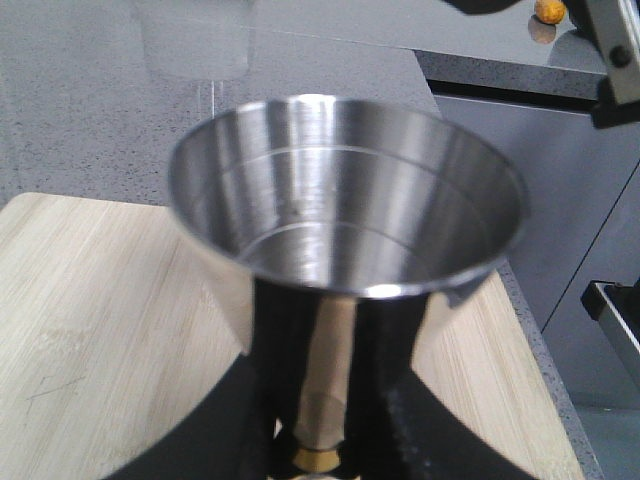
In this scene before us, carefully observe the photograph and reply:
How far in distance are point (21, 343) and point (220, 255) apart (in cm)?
19.0

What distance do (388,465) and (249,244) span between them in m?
0.06

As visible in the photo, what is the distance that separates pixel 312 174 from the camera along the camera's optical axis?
0.12m

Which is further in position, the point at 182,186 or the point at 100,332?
the point at 100,332

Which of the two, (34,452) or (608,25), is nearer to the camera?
(34,452)

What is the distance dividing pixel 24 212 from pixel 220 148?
217 mm

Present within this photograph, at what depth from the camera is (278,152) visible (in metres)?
0.11

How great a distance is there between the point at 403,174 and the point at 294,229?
0.03 metres

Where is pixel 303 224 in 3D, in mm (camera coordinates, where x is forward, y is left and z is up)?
(125, 4, -1)

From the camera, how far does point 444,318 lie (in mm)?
70

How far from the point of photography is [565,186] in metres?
0.83

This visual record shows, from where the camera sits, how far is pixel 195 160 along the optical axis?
95 millimetres

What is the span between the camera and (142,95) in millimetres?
453

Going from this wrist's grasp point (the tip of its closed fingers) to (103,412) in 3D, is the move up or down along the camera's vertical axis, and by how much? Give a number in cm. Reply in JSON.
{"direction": "down", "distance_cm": 3.9}

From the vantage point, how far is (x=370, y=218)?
4.87 inches

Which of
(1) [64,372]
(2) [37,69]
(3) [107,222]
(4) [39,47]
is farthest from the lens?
(4) [39,47]

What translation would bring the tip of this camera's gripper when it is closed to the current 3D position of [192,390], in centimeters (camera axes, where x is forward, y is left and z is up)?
(8.0, 5.0, -3.4)

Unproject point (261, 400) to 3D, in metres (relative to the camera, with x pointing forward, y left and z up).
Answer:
(0.079, 0.009, -0.029)

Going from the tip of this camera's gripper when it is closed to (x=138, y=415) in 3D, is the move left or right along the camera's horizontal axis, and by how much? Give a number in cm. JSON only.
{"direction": "left", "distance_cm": 6.8}

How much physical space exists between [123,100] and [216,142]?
0.38m

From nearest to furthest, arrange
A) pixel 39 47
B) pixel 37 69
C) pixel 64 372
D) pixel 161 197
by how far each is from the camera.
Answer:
1. pixel 64 372
2. pixel 161 197
3. pixel 37 69
4. pixel 39 47

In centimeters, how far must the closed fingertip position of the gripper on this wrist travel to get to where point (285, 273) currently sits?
2.3

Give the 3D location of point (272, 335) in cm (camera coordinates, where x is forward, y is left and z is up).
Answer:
(6.5, 0.6, -1.5)

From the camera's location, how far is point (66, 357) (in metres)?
0.20

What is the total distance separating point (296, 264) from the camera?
0.420 ft

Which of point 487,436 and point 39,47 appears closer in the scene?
point 487,436
